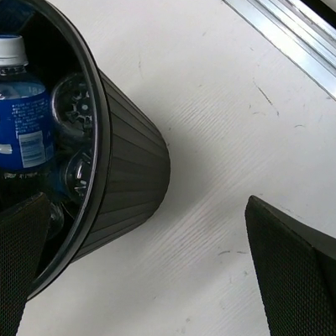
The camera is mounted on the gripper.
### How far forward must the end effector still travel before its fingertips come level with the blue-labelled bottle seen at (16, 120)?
0.127 meters

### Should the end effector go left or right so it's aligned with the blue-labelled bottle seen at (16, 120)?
Left

